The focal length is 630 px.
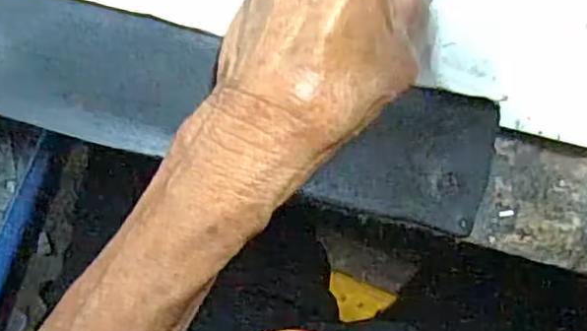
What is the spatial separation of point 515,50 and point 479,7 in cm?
2.5

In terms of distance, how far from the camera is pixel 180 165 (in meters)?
0.215

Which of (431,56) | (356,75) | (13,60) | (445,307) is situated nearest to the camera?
(356,75)

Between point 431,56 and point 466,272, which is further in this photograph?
point 466,272

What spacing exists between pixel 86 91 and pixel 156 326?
3.63 inches

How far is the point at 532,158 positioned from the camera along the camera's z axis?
278 mm

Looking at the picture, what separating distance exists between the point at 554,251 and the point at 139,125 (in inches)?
7.30

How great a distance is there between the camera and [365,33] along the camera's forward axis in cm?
20.4

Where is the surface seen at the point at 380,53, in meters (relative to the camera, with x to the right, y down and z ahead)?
(0.030, -0.038, 0.213)

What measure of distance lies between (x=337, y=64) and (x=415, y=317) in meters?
0.318

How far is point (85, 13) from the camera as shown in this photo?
0.238 meters

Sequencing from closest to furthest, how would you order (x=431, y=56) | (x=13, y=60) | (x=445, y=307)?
1. (x=13, y=60)
2. (x=431, y=56)
3. (x=445, y=307)

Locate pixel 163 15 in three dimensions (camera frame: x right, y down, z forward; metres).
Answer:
(-0.051, -0.059, 0.242)

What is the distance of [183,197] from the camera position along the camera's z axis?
0.210 meters

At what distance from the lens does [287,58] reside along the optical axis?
20.1cm

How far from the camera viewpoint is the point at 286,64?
20.0 centimetres

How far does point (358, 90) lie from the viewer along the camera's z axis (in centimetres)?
20.7

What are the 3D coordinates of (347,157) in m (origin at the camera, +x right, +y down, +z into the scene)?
(0.022, -0.004, 0.255)

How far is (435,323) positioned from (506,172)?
0.229m

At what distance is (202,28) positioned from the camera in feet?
0.797

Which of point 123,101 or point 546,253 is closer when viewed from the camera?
point 123,101

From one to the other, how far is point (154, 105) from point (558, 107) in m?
0.170
